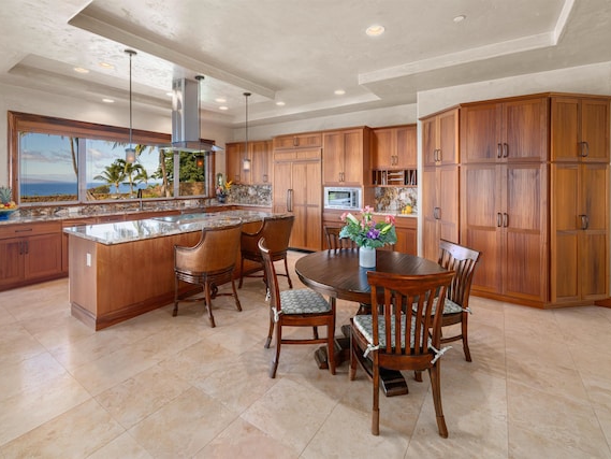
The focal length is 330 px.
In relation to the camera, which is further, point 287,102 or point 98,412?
point 287,102

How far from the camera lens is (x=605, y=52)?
3.61 m

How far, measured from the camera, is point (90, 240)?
3.16 metres

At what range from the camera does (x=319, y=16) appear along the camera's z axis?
3173 millimetres

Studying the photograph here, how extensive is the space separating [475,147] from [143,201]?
591 centimetres

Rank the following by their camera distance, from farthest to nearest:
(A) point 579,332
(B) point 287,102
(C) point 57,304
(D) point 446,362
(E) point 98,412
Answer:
(B) point 287,102
(C) point 57,304
(A) point 579,332
(D) point 446,362
(E) point 98,412

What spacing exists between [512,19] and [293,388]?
12.6 feet

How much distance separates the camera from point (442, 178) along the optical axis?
4486mm

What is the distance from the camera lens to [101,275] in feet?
10.4

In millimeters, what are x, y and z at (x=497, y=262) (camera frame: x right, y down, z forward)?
(2315, 400, 4048)

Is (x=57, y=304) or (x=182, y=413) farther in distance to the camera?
(x=57, y=304)

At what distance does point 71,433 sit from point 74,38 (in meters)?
3.54

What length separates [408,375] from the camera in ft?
8.20

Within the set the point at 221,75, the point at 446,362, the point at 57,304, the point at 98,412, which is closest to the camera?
the point at 98,412

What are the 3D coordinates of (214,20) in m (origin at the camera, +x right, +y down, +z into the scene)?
(-0.89, -2.03, 3.21)

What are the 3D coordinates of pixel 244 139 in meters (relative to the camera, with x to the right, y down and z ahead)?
(-1.54, -2.27, 8.29)

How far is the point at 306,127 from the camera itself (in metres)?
7.38

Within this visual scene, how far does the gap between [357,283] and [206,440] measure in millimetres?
1279

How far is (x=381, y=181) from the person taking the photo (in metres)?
6.46

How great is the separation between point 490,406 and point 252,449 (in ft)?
4.94

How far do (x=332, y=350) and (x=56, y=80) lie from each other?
17.3 ft

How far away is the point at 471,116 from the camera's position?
4.06m
